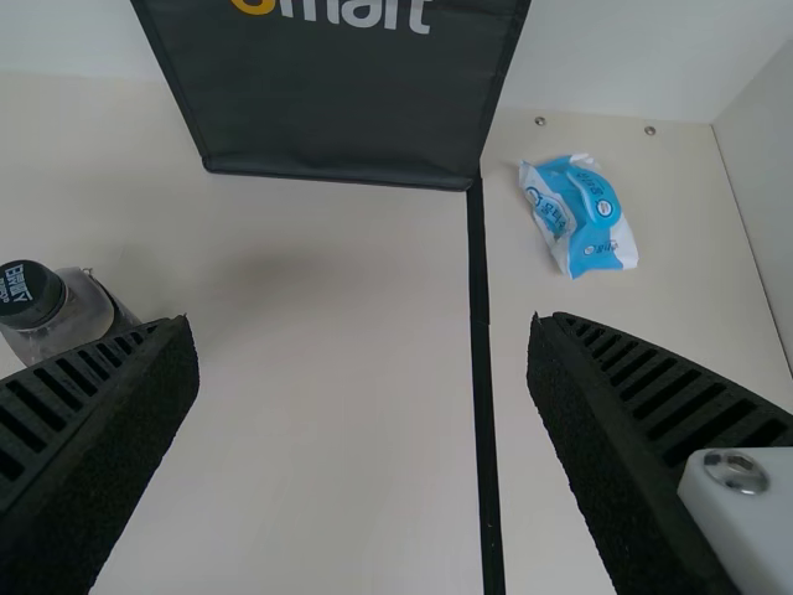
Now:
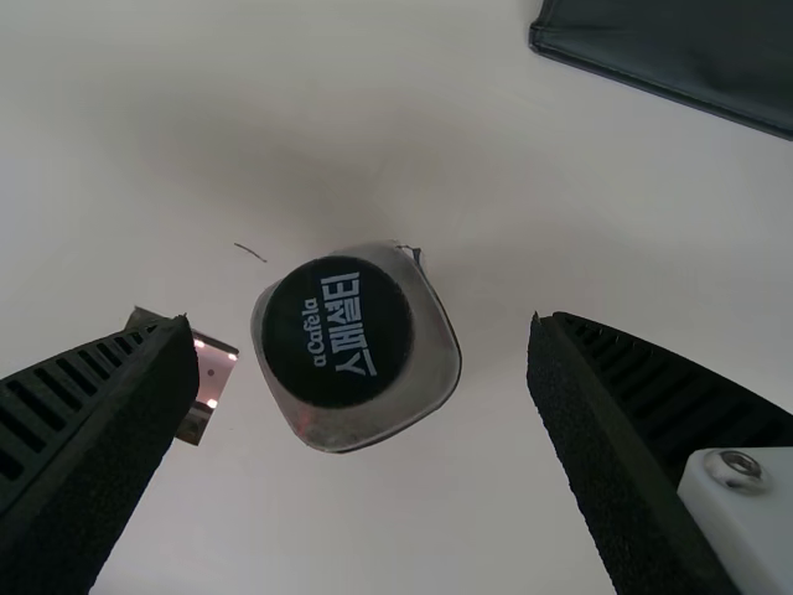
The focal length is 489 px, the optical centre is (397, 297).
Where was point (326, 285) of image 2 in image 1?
[7, 272]
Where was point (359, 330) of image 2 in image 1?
[23, 284]
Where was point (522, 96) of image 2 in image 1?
[208, 197]
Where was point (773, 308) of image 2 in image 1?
[377, 272]
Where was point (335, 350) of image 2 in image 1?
[13, 294]
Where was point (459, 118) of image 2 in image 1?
[171, 218]
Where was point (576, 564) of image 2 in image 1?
[285, 450]
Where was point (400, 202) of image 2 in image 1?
[140, 273]
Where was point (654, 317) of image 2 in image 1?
[308, 296]
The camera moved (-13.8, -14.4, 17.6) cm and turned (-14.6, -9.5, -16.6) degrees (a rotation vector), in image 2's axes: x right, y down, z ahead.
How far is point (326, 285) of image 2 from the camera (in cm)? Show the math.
In image 1: (7, 272)
Lens distortion: small
Without the rotation = (7, 272) rotated by (14.6, 9.5, 16.6) degrees = (142, 56)
Disparity in y = 56 - 285 = -229 px
Pixels from centre = 56 - 297 = -241 px
Depth = (focal length * move down - pixels from centre * move ahead) / disparity = (489 * (-14.4) - (-241) * 17.6) / (-229) = (-7041.6 - (-4241.6)) / (-229) = -2800 / (-229) = 12.2 cm
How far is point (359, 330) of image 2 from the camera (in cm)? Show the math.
In image 1: (23, 284)
Lens distortion: small
Without the rotation = (23, 284) rotated by (14.6, 9.5, 16.6) degrees = (154, 72)
Disparity in y = 72 - 330 = -258 px
Pixels from centre = 72 - 297 = -225 px
Depth = (focal length * move down - pixels from centre * move ahead) / disparity = (489 * (-14.4) - (-225) * 17.6) / (-258) = (-7041.6 - (-3960)) / (-258) = -3081.6 / (-258) = 11.9 cm
